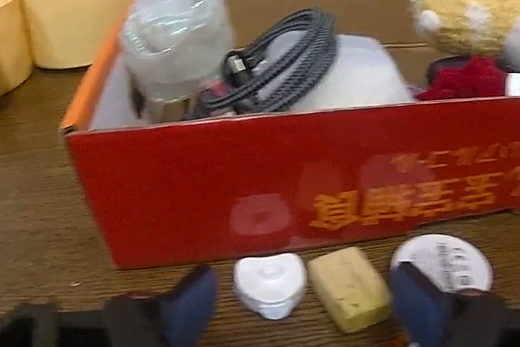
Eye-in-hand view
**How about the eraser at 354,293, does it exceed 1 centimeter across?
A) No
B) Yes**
B)

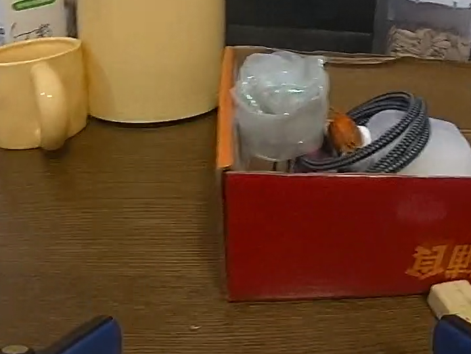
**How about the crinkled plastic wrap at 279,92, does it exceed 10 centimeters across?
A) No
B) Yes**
A)

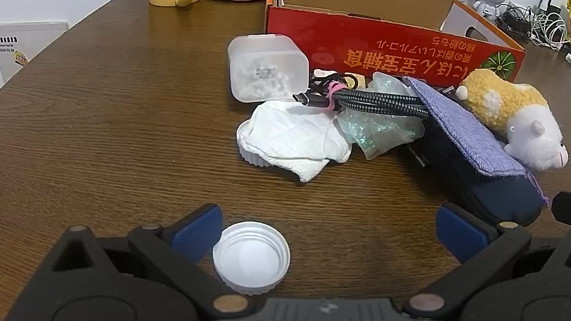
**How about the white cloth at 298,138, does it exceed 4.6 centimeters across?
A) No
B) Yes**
B)

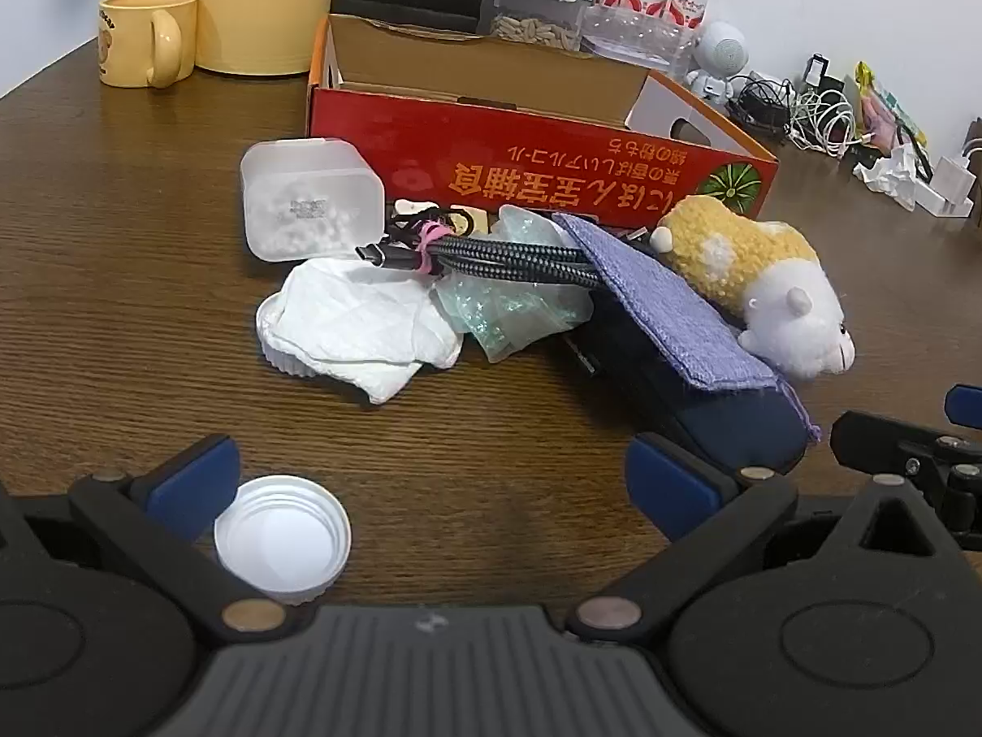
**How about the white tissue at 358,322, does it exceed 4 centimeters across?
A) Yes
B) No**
A)

